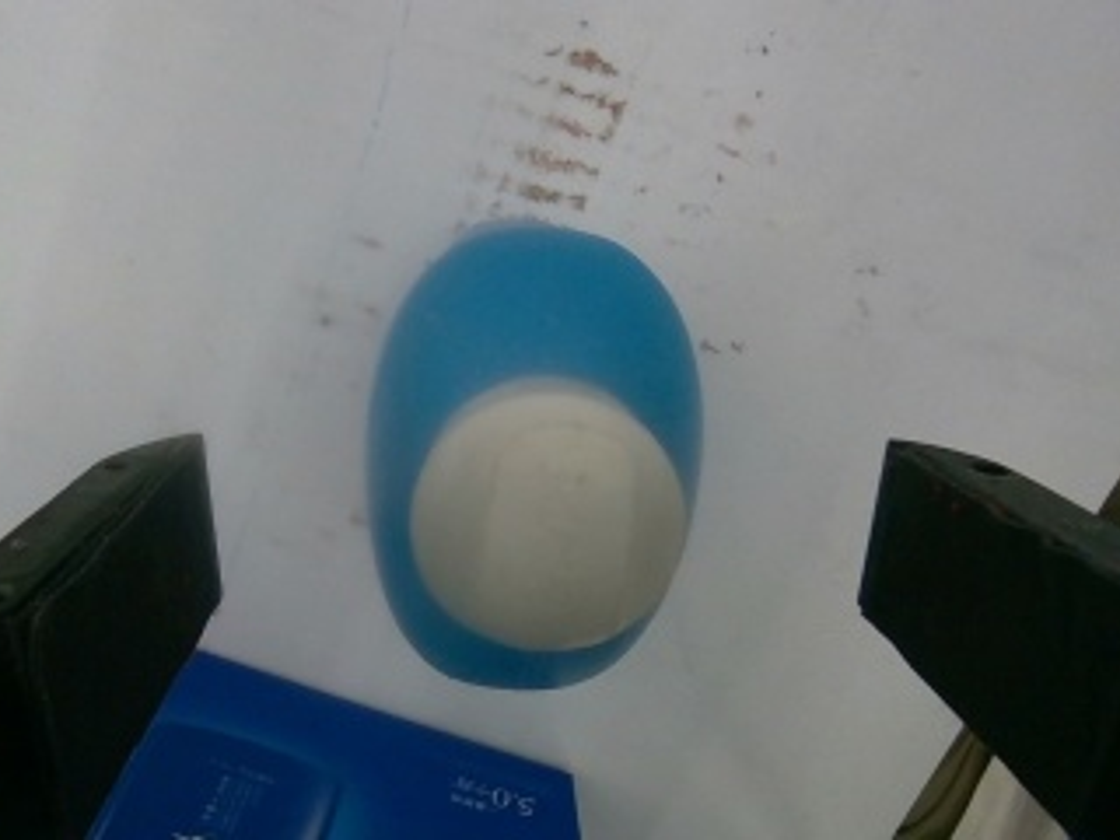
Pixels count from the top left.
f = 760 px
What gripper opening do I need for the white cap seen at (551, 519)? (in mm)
32 millimetres
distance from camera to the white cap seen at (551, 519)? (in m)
0.083 metres
